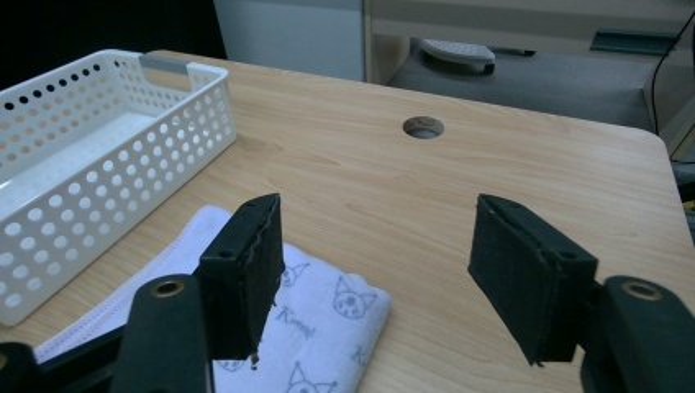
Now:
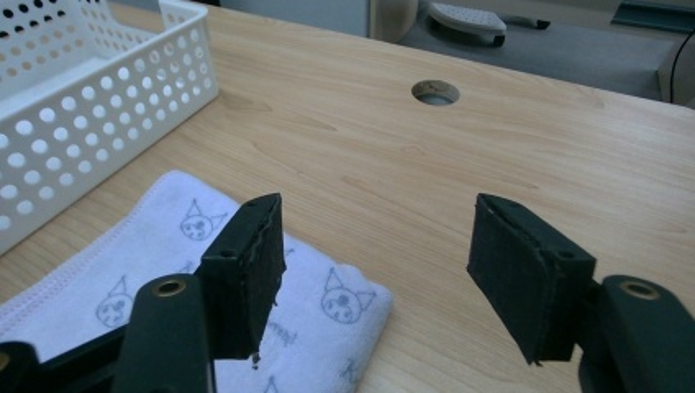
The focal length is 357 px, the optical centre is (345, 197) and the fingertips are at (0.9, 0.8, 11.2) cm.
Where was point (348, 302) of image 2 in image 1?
[355, 302]
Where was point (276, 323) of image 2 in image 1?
[298, 321]
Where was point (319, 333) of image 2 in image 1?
[333, 327]
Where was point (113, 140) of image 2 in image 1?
[154, 182]
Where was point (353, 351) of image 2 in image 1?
[360, 339]
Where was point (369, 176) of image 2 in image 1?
[368, 201]
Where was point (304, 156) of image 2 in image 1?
[312, 188]
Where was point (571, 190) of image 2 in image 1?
[541, 206]
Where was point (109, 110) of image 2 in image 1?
[152, 158]
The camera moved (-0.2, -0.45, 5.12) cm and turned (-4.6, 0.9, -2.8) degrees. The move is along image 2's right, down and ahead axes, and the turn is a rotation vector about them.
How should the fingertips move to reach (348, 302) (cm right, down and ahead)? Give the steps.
Same point in image 1: (355, 302)
Lens distortion: small
Corrected for the turn = (355, 302) rotated by (4.6, -0.9, 2.8) degrees = (345, 272)
Disparity in y = 272 - 302 = -30 px
Pixels from centre = 272 - 197 = 75 px
Depth = (focal length * move down - pixels from centre * move ahead) / disparity = (357 * (-0.45) - 75 * 5.12) / (-30) = (-160.65 - 384) / (-30) = -544.65 / (-30) = 18.2 cm
Right of the camera = (x - centre x) * depth / focal length = (348 - 345) * 18.2 / 357 = 0.2 cm
Down from the camera = (y - centre y) * depth / focal length = (302 - 197) * 18.2 / 357 = 5.4 cm
From the fingertips = (right, down, depth) - fingertips = (0.2, 5.4, 18.2) - (0.9, 0.8, 11.2) = (-0.7, 4.6, 7.0) cm
If I closed now, would that point be between the fingertips? no
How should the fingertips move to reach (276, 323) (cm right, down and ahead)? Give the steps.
Same point in image 1: (298, 321)
Lens distortion: small
Corrected for the turn = (298, 321) rotated by (4.6, -0.9, 2.8) degrees = (288, 287)
Disparity in y = 287 - 323 = -36 px
Pixels from centre = 287 - 197 = 90 px
Depth = (focal length * move down - pixels from centre * move ahead) / disparity = (357 * (-0.45) - 90 * 5.12) / (-36) = (-160.65 - 460.8) / (-36) = -621.45 / (-36) = 17.3 cm
Right of the camera = (x - centre x) * depth / focal length = (276 - 345) * 17.3 / 357 = -3.3 cm
Down from the camera = (y - centre y) * depth / focal length = (323 - 197) * 17.3 / 357 = 6.1 cm
From the fingertips = (right, down, depth) - fingertips = (-3.3, 6.1, 17.3) - (0.9, 0.8, 11.2) = (-4.2, 5.3, 6.1) cm
If I closed now, would that point be between the fingertips? no
